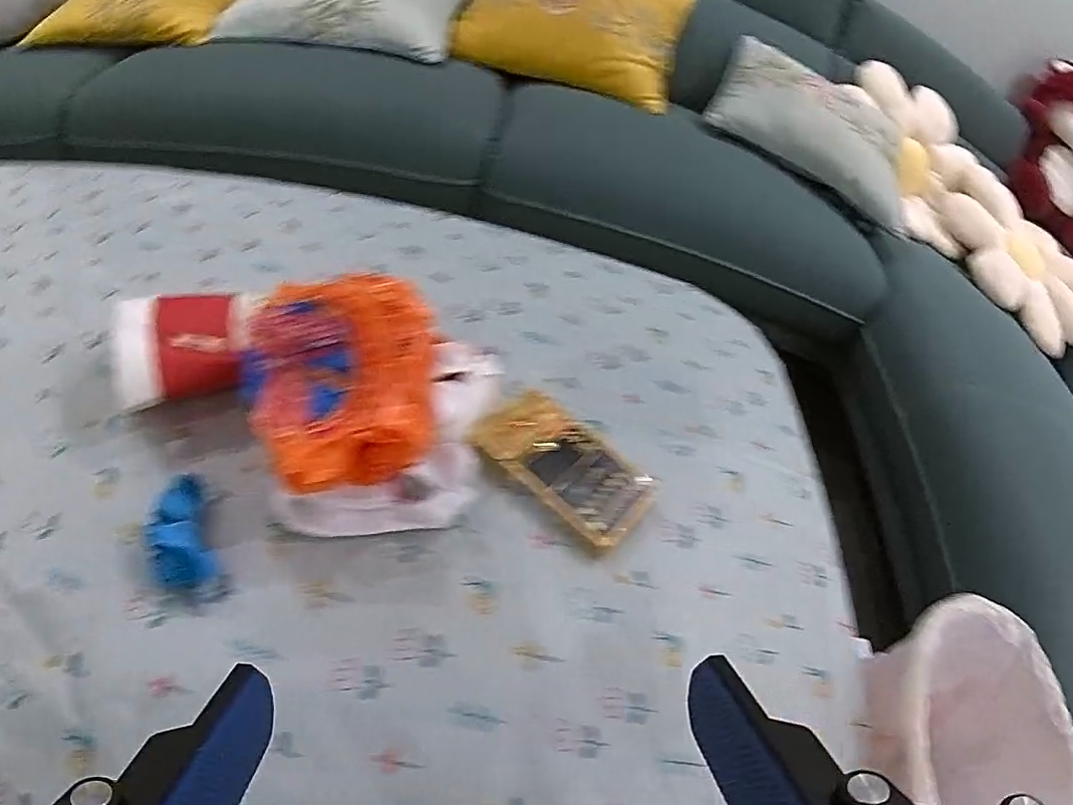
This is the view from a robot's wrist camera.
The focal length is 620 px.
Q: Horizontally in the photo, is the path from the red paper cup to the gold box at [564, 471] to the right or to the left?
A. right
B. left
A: A.
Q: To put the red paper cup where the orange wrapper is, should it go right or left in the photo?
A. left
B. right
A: B.
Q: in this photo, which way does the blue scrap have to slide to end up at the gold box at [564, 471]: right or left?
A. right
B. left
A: A.
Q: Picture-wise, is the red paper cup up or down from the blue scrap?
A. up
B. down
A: A.
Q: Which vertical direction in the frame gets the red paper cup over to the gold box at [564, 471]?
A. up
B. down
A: B.
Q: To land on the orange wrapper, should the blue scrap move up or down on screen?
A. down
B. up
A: B.
